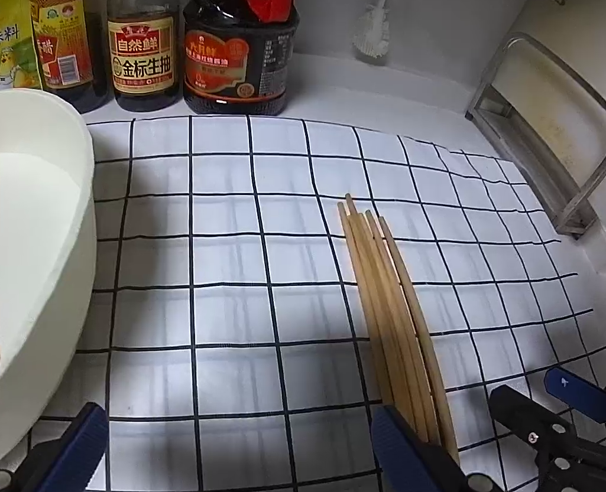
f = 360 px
Q1. Estimate the distance that separates the spot at (48, 81) and the spot at (451, 85). Report lengths in centimetres.
A1. about 47.9 centimetres

Q2. Estimate the distance that separates the spot at (487, 86) and the spot at (305, 90). Report lengths in centimetres.
A2. about 26.3 centimetres

Q3. Estimate the distance that separates the spot at (418, 357) and the spot at (405, 439). Report lengths in centimetres.
A3. about 13.1 centimetres

Q4. Do you think the spot at (451, 85) or the spot at (405, 439) is closer to the camera?
A4. the spot at (405, 439)

Q5. in the picture how much farther away the spot at (48, 81) is than the spot at (418, 357)
Report lengths in centimetres.
A5. about 4.8 centimetres

Q6. Find the depth of the spot at (487, 86). Report lengths in centimetres.
A6. about 42.7 centimetres

Q7. From the camera's point of view, is the spot at (305, 90) or the spot at (269, 427) farther away?
A7. the spot at (305, 90)

